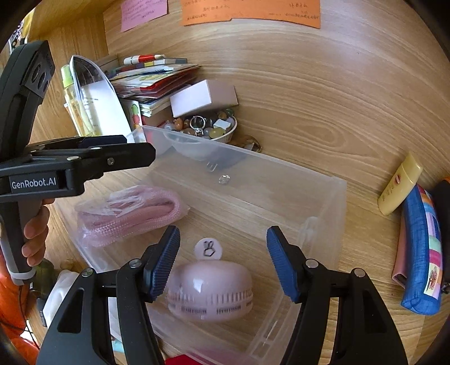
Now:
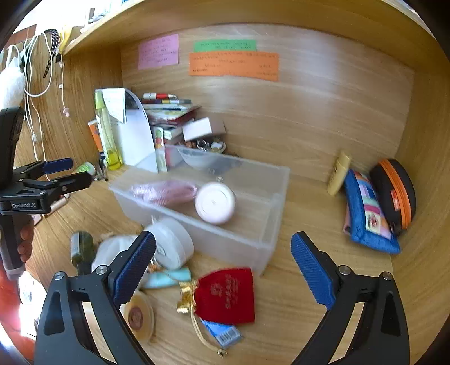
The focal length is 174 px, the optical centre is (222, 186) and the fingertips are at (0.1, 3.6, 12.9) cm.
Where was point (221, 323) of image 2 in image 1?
out of view
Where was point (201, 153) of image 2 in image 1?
[195, 140]
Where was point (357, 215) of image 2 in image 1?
[419, 270]
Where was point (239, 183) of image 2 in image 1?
[253, 190]
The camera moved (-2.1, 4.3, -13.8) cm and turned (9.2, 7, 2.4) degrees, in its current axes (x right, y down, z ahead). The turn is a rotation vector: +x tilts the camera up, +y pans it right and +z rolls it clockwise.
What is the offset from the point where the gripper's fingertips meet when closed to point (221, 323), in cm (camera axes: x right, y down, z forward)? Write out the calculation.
Match in image 1: out of view, so can't triangulate
Depth by eye ≈ 14.9 cm
Right of the camera ≈ -0.1 cm
Down from the camera ≈ 15.1 cm
Offset = (right, down, depth) - fingertips = (-0.1, 15.1, 14.9) - (0.1, 3.6, 12.9) = (-0.2, 11.5, 2.0) cm
Between the fingers? no
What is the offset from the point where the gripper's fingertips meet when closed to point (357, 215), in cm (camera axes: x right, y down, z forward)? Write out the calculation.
Match in image 1: (419, 270)
Lens distortion: too large to triangulate
Depth by eye ≈ 21.8 cm
Right of the camera ≈ 22.0 cm
Down from the camera ≈ 4.6 cm
Offset = (right, down, depth) - fingertips = (22.0, 4.6, 21.8) - (0.1, 3.6, 12.9) = (21.9, 1.0, 8.9) cm
Between the fingers? no
